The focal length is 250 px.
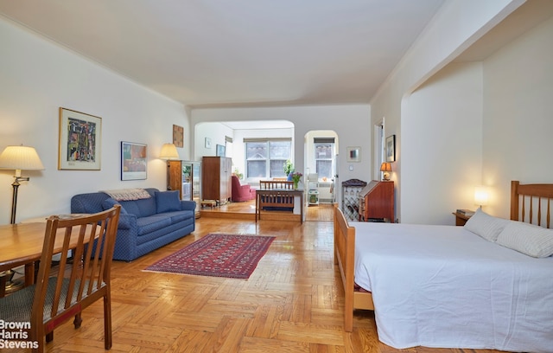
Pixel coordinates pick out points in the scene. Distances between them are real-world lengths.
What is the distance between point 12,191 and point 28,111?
918 millimetres

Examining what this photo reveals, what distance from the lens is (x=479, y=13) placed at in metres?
1.98

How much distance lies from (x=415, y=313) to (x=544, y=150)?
2.13 metres

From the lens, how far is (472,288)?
167cm

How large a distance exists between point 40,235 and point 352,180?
5238 millimetres

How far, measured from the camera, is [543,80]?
2404 mm

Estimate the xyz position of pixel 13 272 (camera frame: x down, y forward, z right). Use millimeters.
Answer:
(964, 2525, -2658)

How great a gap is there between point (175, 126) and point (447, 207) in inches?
214

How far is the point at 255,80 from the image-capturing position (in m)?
4.35

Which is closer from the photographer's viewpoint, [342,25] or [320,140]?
[342,25]

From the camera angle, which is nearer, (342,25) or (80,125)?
(342,25)

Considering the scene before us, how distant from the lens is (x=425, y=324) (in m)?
1.71

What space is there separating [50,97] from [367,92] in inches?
197

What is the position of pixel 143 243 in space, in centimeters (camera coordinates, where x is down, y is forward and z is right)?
(90, 338, -180)

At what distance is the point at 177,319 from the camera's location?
1.99 meters

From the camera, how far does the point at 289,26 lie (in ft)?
8.83

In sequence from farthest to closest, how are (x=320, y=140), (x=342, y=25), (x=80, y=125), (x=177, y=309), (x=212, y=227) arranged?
(x=320, y=140) > (x=212, y=227) > (x=80, y=125) > (x=342, y=25) > (x=177, y=309)

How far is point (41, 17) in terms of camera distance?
2.56 metres

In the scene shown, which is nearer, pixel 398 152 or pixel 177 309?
pixel 177 309

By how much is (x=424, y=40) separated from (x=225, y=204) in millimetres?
6272

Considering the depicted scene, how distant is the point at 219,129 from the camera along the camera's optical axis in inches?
333

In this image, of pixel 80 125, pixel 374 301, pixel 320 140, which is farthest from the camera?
pixel 320 140

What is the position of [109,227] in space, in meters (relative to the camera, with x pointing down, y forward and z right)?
(0.31, 1.55, -1.04)
